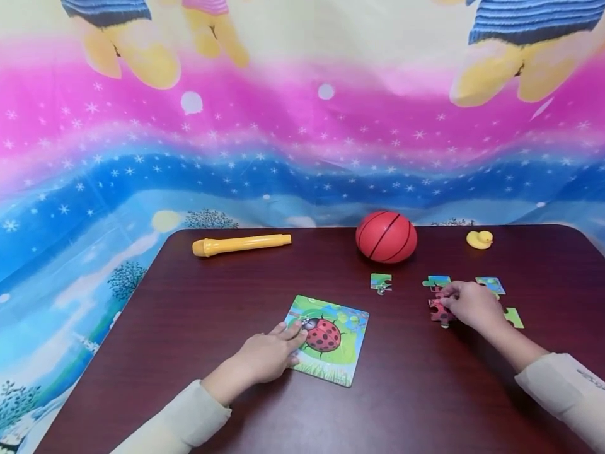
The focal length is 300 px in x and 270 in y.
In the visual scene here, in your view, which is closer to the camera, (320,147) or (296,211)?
(320,147)

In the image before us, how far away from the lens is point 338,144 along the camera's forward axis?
1.815ft

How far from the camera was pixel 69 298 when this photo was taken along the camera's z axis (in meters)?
0.523

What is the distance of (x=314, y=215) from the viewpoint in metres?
0.719

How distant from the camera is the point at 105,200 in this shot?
591mm

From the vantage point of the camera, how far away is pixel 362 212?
0.702 metres

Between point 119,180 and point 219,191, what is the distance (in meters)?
0.204

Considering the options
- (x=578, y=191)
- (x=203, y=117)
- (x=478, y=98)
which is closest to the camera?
(x=478, y=98)

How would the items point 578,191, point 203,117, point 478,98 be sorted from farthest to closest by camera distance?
1. point 578,191
2. point 203,117
3. point 478,98

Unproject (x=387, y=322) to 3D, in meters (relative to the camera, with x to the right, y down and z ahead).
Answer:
(0.157, 0.196, 0.545)

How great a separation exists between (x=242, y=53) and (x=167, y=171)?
1.089 ft

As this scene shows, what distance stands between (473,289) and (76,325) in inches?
27.23

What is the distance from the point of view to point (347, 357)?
0.502 metres

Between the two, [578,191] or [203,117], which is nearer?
[203,117]

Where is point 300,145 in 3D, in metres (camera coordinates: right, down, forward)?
(-0.004, -0.167, 0.546)

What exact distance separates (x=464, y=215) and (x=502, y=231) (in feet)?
0.475

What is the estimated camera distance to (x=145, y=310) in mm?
598

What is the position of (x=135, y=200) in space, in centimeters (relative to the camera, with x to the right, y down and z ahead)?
(-37.6, -6.8, 66.7)

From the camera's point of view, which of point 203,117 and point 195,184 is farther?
point 195,184

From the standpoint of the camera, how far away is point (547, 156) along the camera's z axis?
0.594m

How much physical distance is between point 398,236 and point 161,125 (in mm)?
508

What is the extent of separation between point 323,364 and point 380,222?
312mm

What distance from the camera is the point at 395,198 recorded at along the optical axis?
2.156 ft
